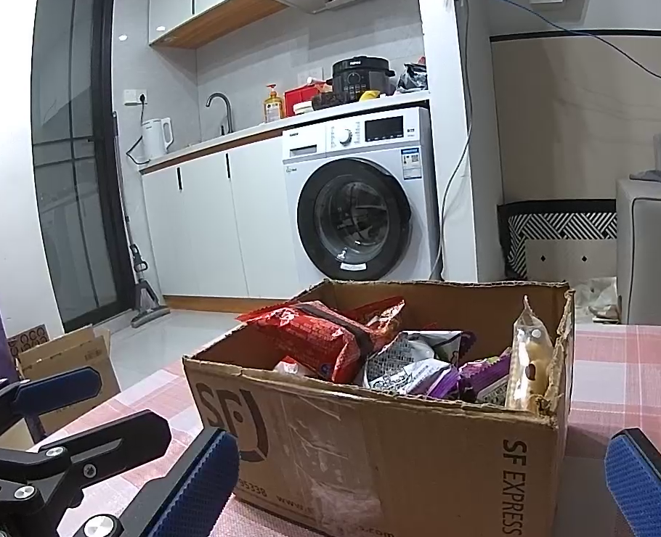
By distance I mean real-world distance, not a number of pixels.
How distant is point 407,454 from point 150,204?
119.48 inches

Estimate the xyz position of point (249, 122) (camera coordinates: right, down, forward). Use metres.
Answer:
(-0.573, -0.980, 2.868)

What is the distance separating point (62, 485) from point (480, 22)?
229.3 centimetres

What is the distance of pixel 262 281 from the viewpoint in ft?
8.157

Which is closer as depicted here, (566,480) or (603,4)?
(566,480)

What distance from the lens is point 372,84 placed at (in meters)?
2.077

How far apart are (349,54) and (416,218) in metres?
1.195

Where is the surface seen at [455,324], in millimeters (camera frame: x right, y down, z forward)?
(97, 43, 335)

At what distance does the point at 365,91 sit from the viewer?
203.5 cm

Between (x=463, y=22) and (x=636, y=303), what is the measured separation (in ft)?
4.396

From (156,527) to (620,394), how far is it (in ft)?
1.269

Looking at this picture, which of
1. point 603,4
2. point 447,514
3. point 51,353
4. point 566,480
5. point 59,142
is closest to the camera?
point 447,514

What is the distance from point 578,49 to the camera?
1764mm

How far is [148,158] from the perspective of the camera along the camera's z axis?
2.808 metres

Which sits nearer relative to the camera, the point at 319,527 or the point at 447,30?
the point at 319,527

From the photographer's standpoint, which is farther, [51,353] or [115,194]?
[115,194]

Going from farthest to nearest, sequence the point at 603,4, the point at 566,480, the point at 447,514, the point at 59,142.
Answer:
the point at 59,142, the point at 603,4, the point at 566,480, the point at 447,514

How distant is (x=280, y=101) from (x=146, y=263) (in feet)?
4.655

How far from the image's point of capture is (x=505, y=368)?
24.7 centimetres

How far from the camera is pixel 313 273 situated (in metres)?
2.204

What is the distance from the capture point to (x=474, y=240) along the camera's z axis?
5.963ft

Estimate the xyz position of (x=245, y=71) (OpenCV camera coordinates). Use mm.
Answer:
(-622, -1331, 2792)

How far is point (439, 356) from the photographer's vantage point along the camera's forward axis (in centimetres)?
25.4
